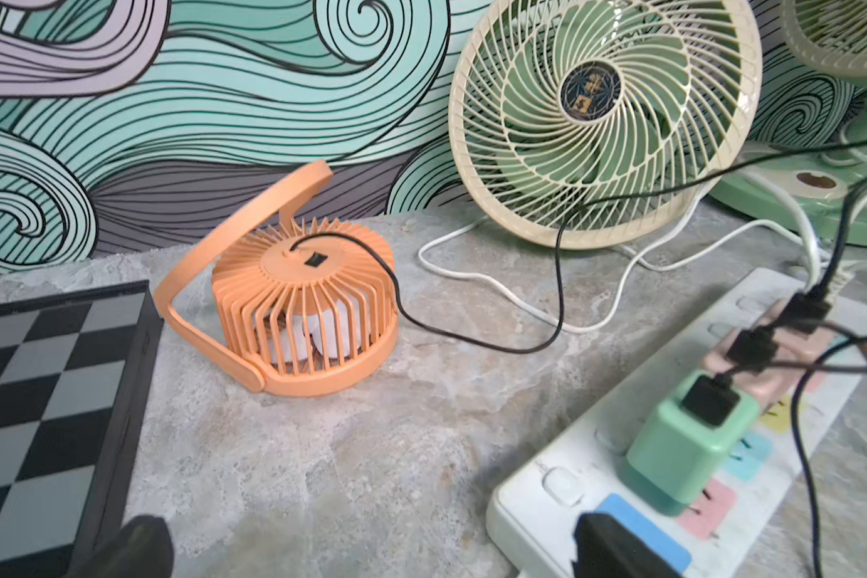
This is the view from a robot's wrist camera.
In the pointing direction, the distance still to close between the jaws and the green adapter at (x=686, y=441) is 5.4cm.
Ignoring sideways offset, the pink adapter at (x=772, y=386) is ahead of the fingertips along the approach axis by 7.3cm.
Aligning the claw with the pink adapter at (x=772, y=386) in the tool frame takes 16.2cm right and 2.0cm down.
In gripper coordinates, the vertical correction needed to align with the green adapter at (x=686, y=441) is 2.9cm down.
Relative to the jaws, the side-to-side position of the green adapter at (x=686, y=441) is 11.8cm right.
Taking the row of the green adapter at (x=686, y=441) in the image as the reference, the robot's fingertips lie below it.
